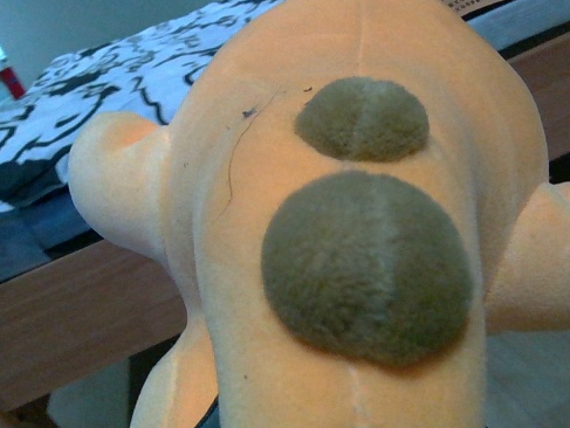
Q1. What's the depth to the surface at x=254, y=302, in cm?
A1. It's roughly 6 cm from the lens.

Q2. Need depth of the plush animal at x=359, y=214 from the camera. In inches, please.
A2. It's about 2 in away.

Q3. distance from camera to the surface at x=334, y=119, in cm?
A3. 7 cm from the camera.

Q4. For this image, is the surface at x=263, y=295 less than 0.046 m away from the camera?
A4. no

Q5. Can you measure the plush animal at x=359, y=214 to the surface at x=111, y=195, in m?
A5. It comes to 0.10 m.

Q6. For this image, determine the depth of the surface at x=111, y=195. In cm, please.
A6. 14 cm.

